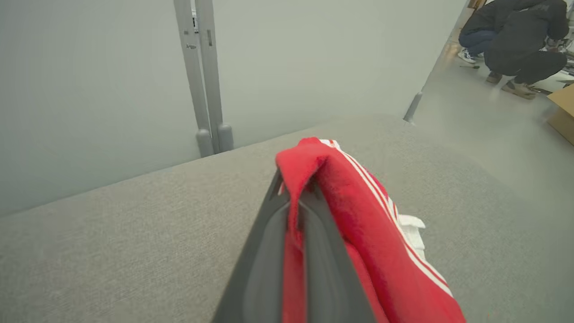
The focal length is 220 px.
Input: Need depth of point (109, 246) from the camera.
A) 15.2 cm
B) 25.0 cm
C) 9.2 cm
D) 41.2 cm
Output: B
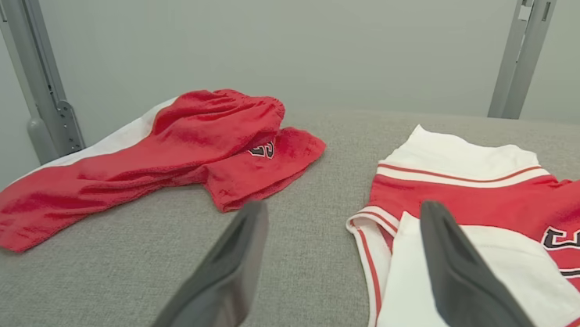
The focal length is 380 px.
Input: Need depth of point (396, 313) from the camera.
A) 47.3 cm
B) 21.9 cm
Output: B
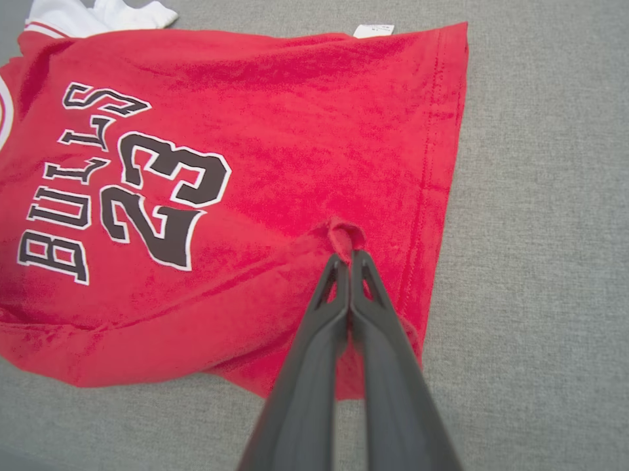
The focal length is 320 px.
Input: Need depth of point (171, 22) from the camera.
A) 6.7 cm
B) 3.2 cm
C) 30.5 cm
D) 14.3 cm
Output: C
